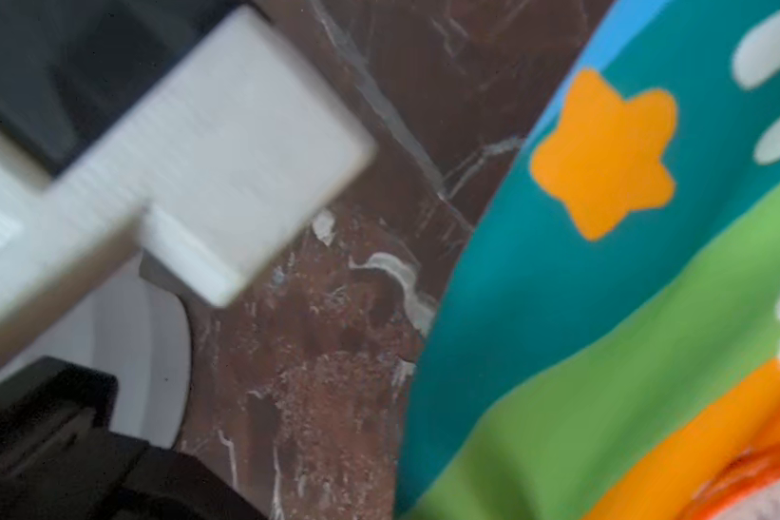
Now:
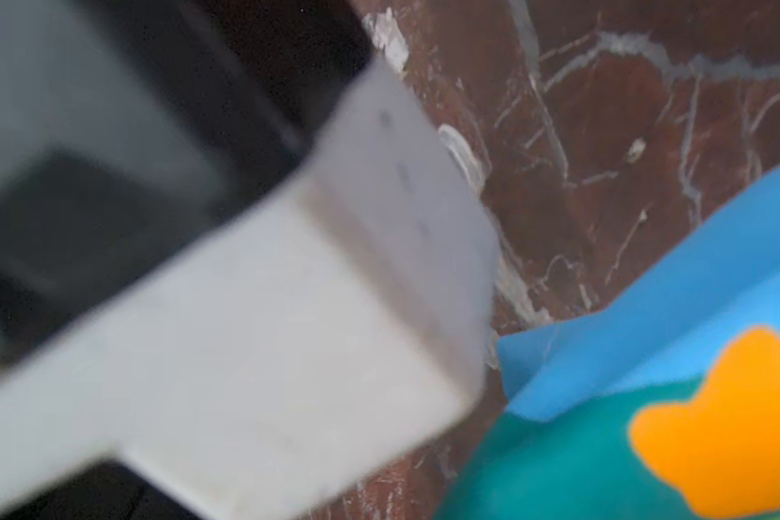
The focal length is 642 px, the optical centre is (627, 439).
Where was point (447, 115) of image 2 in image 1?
[375, 246]
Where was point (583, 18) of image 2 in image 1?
[469, 143]
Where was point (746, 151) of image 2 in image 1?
hidden
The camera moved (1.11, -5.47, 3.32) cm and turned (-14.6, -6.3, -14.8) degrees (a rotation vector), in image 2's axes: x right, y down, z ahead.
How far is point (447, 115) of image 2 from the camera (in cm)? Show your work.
Same point in image 1: (375, 246)
Lens distortion: small, but non-square pixels can throw off triangulation
Estimated depth ≈ 17.8 cm
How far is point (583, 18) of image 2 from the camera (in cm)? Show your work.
Same point in image 1: (469, 143)
Lens distortion: small, but non-square pixels can throw off triangulation
Estimated depth ≈ 13.9 cm
